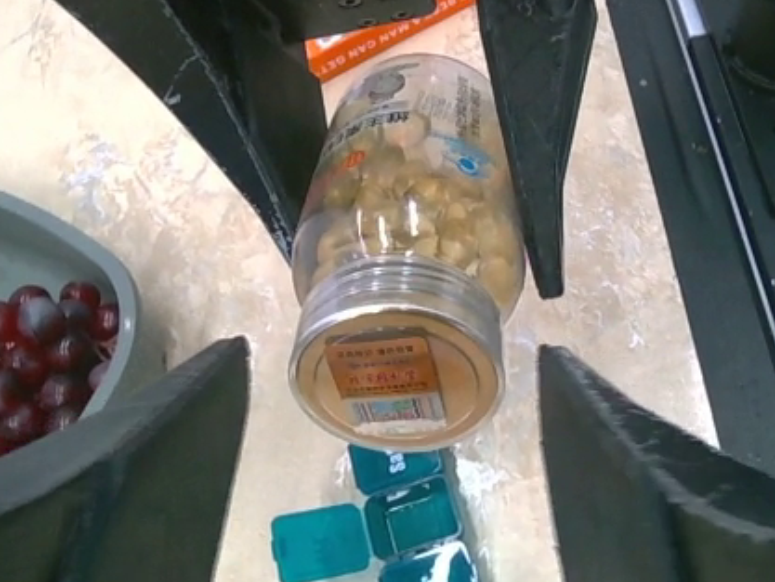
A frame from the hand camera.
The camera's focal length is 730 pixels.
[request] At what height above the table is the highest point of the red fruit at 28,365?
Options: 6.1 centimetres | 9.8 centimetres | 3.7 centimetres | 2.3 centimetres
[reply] 6.1 centimetres
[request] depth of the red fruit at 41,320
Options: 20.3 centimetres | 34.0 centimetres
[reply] 34.0 centimetres
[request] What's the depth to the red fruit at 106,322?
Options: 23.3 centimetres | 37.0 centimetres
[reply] 37.0 centimetres
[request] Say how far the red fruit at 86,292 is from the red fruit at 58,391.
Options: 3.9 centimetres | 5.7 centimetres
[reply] 5.7 centimetres
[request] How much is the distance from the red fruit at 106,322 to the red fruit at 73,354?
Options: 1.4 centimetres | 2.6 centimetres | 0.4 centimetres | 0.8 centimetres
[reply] 2.6 centimetres
